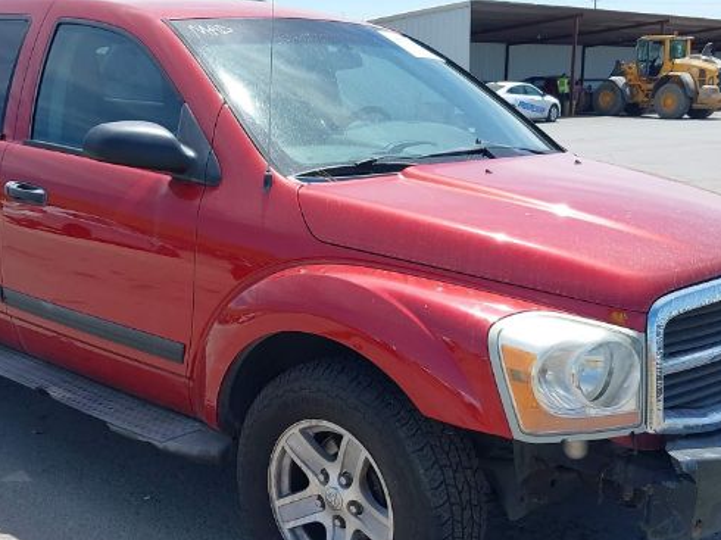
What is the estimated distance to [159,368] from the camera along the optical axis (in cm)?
372

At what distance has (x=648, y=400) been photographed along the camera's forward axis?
108 inches

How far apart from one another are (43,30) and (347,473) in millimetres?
2403

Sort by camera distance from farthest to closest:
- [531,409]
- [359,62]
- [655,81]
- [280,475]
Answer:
[655,81]
[359,62]
[280,475]
[531,409]

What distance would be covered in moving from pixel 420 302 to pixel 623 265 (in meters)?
0.57

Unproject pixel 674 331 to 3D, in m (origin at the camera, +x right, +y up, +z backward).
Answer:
(0.87, -0.17, -2.83)

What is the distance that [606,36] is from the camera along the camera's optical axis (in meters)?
52.0

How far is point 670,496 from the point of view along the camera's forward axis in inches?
106

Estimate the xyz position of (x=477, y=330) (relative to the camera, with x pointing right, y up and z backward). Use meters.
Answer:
(0.31, -0.16, -2.73)

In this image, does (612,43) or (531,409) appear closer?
(531,409)

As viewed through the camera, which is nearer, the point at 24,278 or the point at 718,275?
the point at 718,275

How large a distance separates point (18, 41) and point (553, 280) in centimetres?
277

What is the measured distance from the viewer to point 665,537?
2744 millimetres

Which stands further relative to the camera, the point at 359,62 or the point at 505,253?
the point at 359,62

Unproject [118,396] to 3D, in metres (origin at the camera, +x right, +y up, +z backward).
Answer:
(-0.95, -0.50, -3.96)

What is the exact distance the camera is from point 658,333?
108 inches

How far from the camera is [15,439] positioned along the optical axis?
478 cm

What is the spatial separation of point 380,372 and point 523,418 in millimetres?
536

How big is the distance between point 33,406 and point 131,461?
957 mm

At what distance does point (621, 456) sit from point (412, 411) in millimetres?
593

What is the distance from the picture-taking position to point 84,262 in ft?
12.8

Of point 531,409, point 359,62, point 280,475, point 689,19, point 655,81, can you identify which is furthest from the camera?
point 689,19

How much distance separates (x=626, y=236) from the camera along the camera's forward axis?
119 inches
